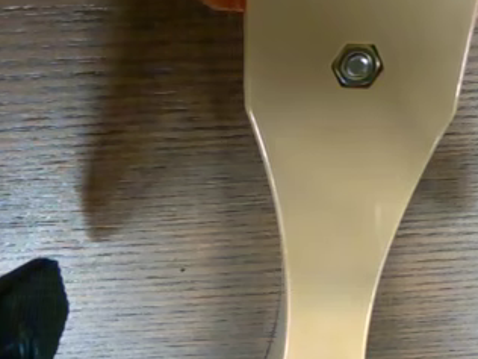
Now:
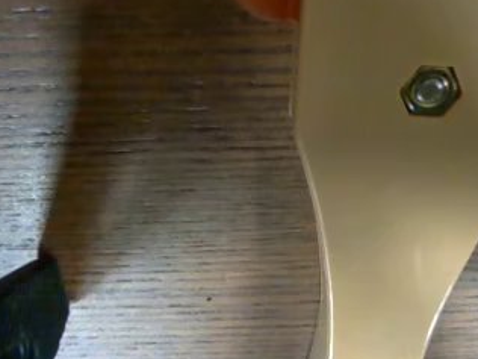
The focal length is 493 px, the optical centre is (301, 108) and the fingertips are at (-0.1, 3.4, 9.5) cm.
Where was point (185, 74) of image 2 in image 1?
[154, 62]
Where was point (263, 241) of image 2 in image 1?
[229, 213]
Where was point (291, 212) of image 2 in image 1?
[252, 185]
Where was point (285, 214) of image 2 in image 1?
[247, 187]
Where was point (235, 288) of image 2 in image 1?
[206, 259]
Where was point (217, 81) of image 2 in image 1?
[183, 67]
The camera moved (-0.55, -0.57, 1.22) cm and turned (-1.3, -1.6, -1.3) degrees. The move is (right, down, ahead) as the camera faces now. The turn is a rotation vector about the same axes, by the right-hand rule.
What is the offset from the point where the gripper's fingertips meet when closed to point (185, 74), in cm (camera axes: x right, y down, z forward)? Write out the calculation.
In image 1: (154, 62)
Lens distortion: small
Without the rotation = (154, 62) rotated by (1.3, 1.6, 1.3) degrees = (170, 48)
Shift in y = 48 - 74 = -26 px
Pixels from centre = 48 - 108 = -60 px
Depth = (focal length * move down - pixels from centre * move ahead) / shift = (493 * (-0.57) - (-60) * 1.22) / (-26) = (-281.01 - (-73.2)) / (-26) = -207.81 / (-26) = 8.0 cm
Right of the camera = (x - centre x) * depth / focal length = (185 - 301) * 8.0 / 493 = -1.9 cm
Down from the camera = (y - centre y) * depth / focal length = (74 - 108) * 8.0 / 493 = -0.6 cm
From the fingertips = (right, down, depth) - fingertips = (-1.9, -0.6, 8.0) - (-0.1, 3.4, 9.5) = (-1.8, -4.0, -1.5) cm
Between the fingers? no
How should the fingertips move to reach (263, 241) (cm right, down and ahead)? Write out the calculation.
In image 1: (229, 213)
Lens distortion: small
Without the rotation = (229, 213) rotated by (1.3, 1.6, 1.3) degrees = (241, 200)
Shift in y = 200 - 241 = -41 px
Pixels from centre = 200 - 108 = 92 px
Depth = (focal length * move down - pixels from centre * move ahead) / shift = (493 * (-0.57) - 92 * 1.22) / (-41) = (-281.01 - 112.24) / (-41) = -393.25 / (-41) = 9.6 cm
Right of the camera = (x - centre x) * depth / focal length = (263 - 301) * 9.6 / 493 = -0.7 cm
Down from the camera = (y - centre y) * depth / focal length = (241 - 108) * 9.6 / 493 = 2.6 cm
From the fingertips = (right, down, depth) - fingertips = (-0.7, 2.6, 9.6) - (-0.1, 3.4, 9.5) = (-0.6, -0.8, 0.1) cm
Between the fingers? yes
